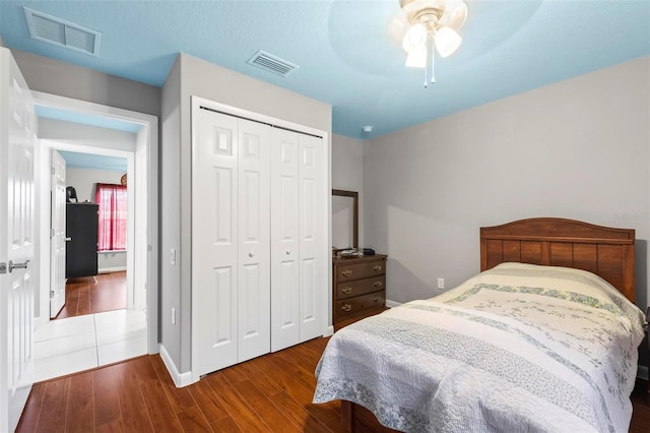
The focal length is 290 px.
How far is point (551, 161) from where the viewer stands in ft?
8.32

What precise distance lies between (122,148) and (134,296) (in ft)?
6.32

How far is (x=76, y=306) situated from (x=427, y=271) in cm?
472

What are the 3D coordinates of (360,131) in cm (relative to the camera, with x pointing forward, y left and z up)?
(388, -47, 115)

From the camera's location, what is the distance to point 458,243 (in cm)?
318

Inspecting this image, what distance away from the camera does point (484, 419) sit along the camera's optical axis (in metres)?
0.97

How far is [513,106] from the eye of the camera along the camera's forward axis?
2.77 metres

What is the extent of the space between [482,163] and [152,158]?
3226 millimetres

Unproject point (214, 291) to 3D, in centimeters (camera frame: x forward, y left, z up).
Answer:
(222, 85, -58)

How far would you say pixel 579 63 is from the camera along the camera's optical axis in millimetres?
2195

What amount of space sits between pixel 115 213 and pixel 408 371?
303 inches

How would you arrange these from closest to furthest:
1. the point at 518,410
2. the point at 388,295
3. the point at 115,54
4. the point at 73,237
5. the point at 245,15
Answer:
the point at 518,410
the point at 245,15
the point at 115,54
the point at 388,295
the point at 73,237

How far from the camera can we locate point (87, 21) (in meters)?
1.75

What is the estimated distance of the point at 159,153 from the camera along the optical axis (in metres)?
2.60

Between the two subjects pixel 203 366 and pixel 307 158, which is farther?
pixel 307 158

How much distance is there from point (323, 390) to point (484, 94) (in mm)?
2871

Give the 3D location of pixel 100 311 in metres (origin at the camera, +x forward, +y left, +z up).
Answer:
(3.76, 2.95, -1.25)

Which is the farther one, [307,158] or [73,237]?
[73,237]

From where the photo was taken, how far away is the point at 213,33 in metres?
1.86

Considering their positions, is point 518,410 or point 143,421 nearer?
point 518,410

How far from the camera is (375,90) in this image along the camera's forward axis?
2691 mm

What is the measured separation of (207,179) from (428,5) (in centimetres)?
180

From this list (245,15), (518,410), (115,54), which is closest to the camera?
(518,410)
